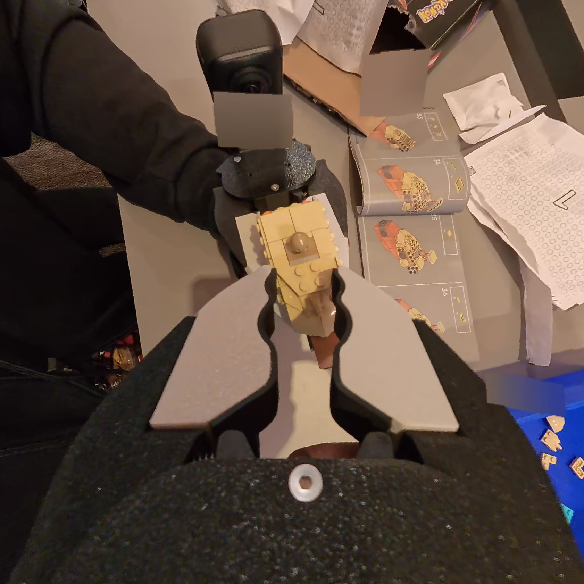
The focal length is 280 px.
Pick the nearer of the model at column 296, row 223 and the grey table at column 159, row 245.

That would be the model.

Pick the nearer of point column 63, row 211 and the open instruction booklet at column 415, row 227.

That would be the open instruction booklet at column 415, row 227.

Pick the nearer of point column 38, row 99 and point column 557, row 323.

That would be point column 38, row 99.

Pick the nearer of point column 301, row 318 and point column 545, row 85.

That would be point column 301, row 318.

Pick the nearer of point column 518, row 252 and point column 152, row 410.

That would be point column 152, row 410.

